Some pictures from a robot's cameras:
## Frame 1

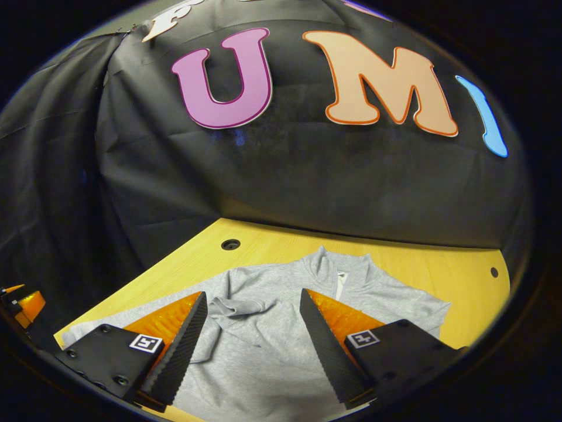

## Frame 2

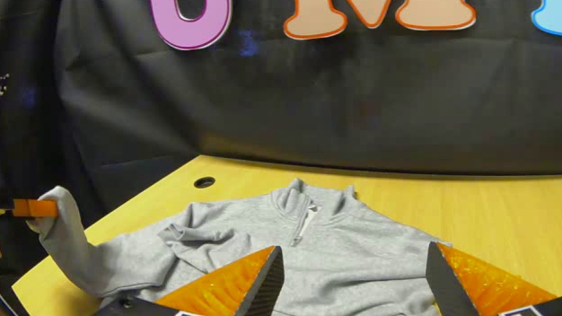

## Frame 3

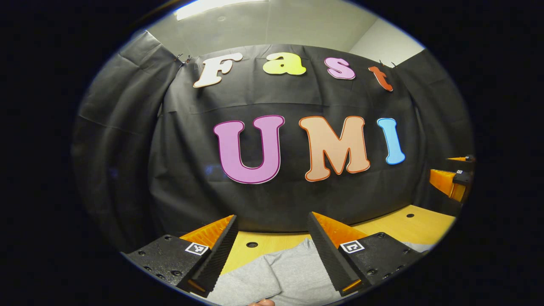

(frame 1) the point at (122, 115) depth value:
355 mm
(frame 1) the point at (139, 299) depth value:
285 mm
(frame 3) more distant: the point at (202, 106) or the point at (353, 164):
the point at (202, 106)
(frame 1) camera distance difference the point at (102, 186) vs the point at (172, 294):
166 mm
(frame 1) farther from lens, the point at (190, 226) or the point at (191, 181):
the point at (190, 226)
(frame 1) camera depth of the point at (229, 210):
588 mm
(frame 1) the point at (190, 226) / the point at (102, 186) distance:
428 mm
